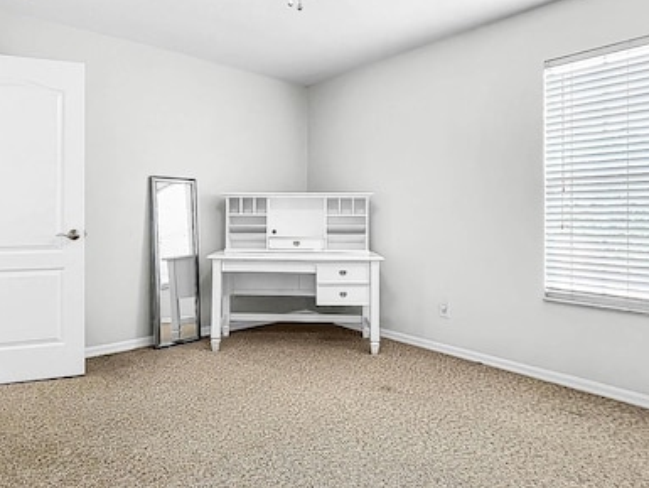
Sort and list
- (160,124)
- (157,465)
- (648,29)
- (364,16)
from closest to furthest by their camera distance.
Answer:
(157,465)
(648,29)
(364,16)
(160,124)

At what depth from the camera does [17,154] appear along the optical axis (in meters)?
3.31

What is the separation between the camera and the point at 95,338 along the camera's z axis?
4051 mm

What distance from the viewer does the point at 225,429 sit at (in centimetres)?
276

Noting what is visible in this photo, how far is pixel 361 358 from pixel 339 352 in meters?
0.25

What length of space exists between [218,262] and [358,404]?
170 cm

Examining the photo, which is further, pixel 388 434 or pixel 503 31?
pixel 503 31

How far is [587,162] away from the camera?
3402mm

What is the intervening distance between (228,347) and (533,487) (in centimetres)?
267

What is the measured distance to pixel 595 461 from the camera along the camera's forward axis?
2.52m

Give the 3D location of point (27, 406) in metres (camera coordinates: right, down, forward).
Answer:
(-1.67, 0.91, 2.99)

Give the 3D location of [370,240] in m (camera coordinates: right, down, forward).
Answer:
(0.40, -0.04, 4.92)

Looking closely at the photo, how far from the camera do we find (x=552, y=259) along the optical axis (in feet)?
11.9

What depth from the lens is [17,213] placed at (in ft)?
10.9

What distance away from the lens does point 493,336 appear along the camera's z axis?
396 centimetres

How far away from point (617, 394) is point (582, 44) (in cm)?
209

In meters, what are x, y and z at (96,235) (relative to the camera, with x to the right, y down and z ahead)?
(-1.75, -0.07, 4.03)

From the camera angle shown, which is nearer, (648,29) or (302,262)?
(648,29)

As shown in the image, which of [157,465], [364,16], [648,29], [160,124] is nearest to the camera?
[157,465]

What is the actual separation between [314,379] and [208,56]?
2.83 m

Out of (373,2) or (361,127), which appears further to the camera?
(361,127)

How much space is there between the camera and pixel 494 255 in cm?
393

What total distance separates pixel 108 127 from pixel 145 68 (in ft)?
1.97
